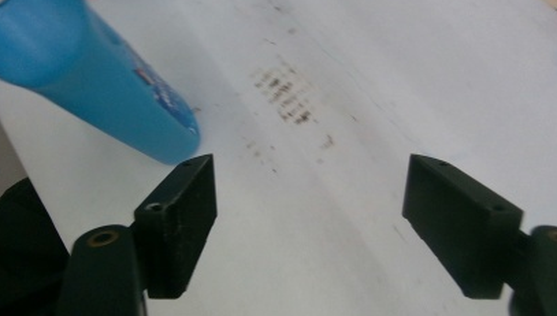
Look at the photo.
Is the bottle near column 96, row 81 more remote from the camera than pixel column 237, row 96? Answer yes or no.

no

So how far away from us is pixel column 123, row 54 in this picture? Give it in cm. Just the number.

16.1

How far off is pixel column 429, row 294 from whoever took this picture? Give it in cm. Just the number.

23.1

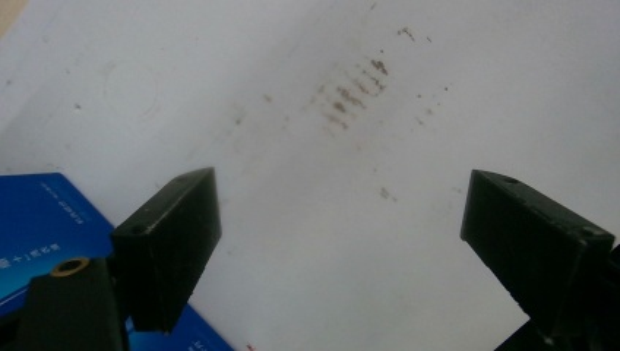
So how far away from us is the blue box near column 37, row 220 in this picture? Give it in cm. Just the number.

23.2

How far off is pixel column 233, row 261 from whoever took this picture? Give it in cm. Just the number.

28.1

